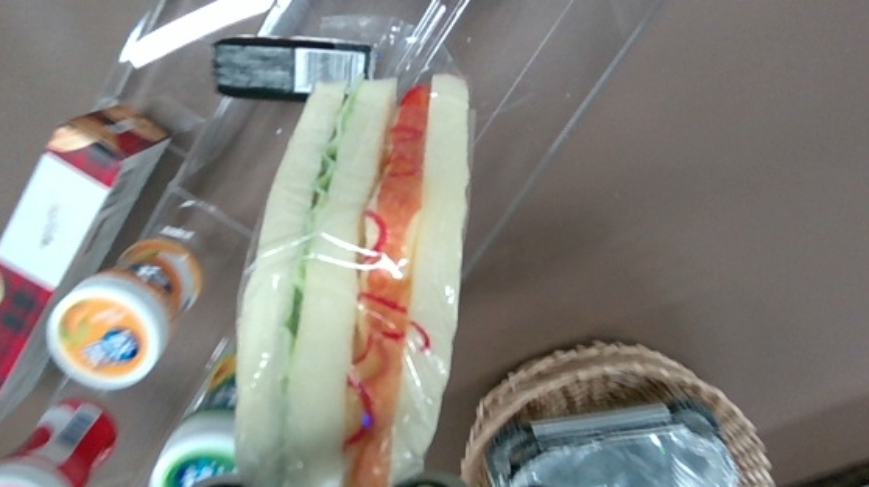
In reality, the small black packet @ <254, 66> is 28 mm wide.
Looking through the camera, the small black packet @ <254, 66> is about 279 mm away.
